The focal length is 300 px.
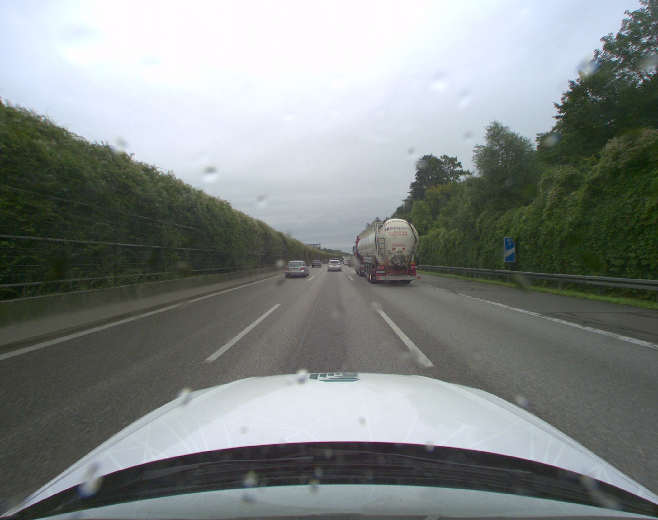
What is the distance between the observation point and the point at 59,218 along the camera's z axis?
24.1ft

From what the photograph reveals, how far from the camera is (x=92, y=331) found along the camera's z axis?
6689 millimetres

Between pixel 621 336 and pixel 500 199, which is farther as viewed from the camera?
pixel 500 199

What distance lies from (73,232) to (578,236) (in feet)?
62.3

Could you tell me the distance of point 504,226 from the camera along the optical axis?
19756mm

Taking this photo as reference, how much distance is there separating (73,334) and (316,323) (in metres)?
5.18

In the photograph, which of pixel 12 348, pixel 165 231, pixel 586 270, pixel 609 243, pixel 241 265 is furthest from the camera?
pixel 241 265

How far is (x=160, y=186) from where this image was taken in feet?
36.9

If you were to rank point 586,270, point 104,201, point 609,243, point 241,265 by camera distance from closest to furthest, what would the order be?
point 104,201, point 609,243, point 586,270, point 241,265

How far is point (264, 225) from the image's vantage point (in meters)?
28.5

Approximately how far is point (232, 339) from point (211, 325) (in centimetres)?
170

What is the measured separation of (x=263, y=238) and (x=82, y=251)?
20998 mm

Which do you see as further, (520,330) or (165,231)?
(165,231)

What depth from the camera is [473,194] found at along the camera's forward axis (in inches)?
896

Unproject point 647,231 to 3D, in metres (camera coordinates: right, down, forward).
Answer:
(11.45, -1.01, 10.83)

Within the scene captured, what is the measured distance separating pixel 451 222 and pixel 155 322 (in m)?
26.9

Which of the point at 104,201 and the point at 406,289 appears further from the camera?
the point at 406,289

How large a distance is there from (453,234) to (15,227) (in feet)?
93.7

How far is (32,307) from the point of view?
607cm

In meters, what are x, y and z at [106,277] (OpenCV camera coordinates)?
(-6.37, 0.49, 8.66)

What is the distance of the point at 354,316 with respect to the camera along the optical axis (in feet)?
26.5

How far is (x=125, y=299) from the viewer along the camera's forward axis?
28.8 ft

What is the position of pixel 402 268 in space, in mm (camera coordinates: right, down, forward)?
(4504, 508, 18458)
